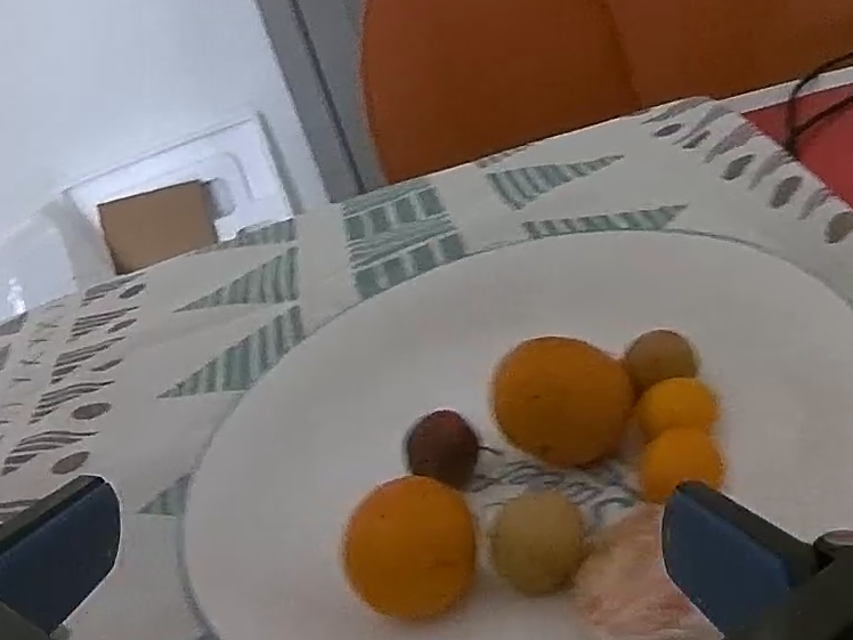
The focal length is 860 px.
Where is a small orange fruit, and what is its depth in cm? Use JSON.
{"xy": [408, 544], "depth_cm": 21.3}
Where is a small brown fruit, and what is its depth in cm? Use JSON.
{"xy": [440, 446], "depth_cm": 25.7}
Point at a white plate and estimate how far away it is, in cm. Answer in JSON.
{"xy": [795, 370], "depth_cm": 22.9}
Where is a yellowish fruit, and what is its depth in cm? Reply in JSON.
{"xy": [681, 456], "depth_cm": 21.6}
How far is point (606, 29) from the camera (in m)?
0.738
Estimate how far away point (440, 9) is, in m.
0.703
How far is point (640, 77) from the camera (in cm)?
74.1
